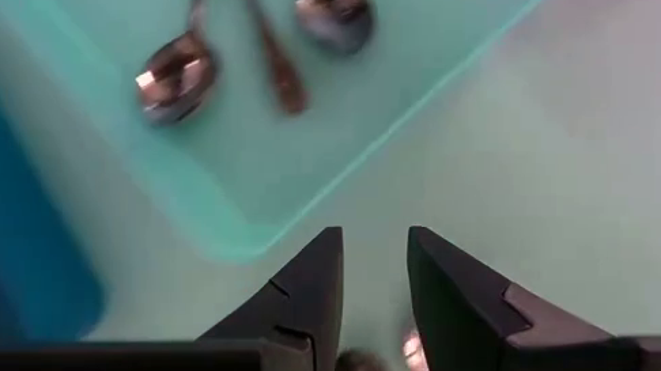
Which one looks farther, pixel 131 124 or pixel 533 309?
pixel 131 124

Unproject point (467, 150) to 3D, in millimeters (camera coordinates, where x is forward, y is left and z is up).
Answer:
(224, -70, 18)

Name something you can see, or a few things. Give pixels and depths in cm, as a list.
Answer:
- mint tray (317, 192): 22.7 cm

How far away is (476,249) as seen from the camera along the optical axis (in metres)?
0.219

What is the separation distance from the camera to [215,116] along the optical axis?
0.764 ft

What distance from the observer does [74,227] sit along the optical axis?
0.756 ft

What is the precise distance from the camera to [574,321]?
0.206 feet

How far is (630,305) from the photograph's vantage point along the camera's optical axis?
214 millimetres

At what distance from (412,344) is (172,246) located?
130mm

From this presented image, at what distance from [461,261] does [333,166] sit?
0.147m

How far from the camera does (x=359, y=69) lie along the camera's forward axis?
23.1 cm

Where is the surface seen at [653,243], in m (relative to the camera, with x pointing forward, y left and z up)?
(0.216, -0.162, -0.029)

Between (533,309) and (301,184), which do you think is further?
(301,184)

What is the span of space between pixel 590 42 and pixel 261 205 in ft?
0.630

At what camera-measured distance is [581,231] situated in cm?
21.8

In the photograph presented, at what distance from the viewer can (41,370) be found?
3.4 centimetres

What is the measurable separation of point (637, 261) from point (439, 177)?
0.107 m
